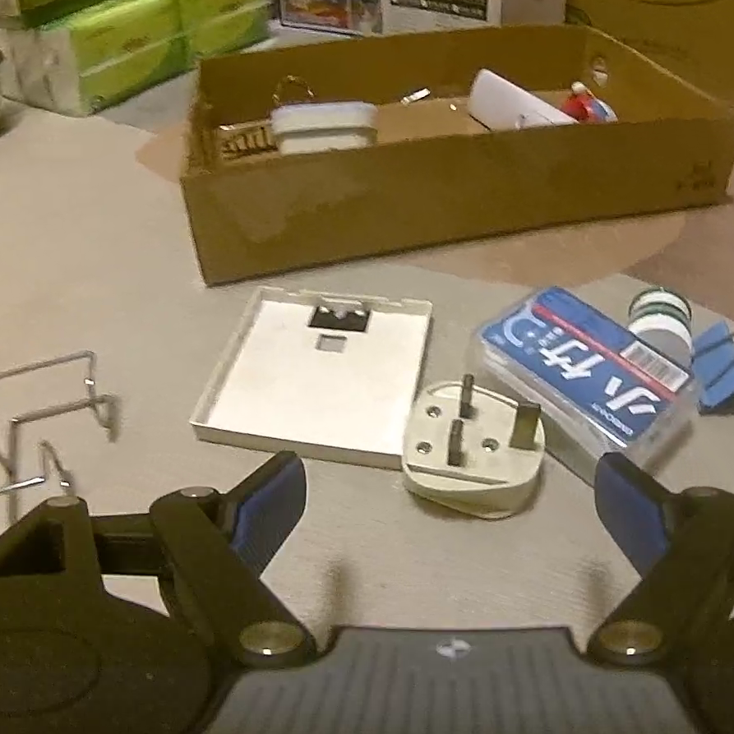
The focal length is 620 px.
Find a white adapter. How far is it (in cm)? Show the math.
Pixel: (475, 446)
Edge pixels: (408, 422), (539, 469)
Span in pixels = √((539 - 408)² + (469 - 422)²) = 139 px
Actual span ≈ 5.0 cm
Distance from the camera = focal length · actual span / span in pixels = 620 · 5.0 / 139 = 22.3 cm
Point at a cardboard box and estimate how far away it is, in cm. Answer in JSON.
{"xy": [438, 179], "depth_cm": 30.4}
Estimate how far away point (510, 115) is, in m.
0.422
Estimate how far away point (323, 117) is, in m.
0.335
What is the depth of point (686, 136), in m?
0.340
